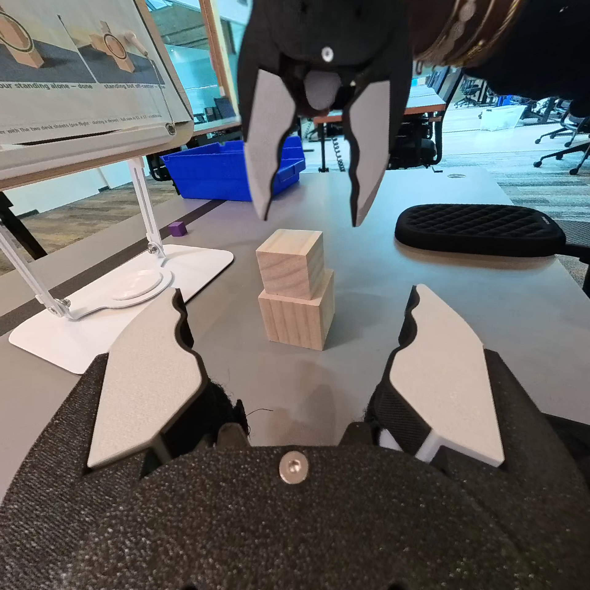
the surface at 260,100 distance to camera ... 0.16 meters.
camera-to-surface at 424,260 distance ... 0.30 meters.
nearer to lens (the surface at 309,248 / the surface at 127,262) ... The surface at 309,248.
depth of the surface at 505,255 ... 0.29 meters.
estimated 3D distance, the surface at 127,262 to the surface at 260,100 ... 0.33 meters.
the surface at 396,233 camera range ... 0.35 meters.
estimated 3D distance, the surface at 309,248 to the surface at 424,260 ... 0.20 meters.
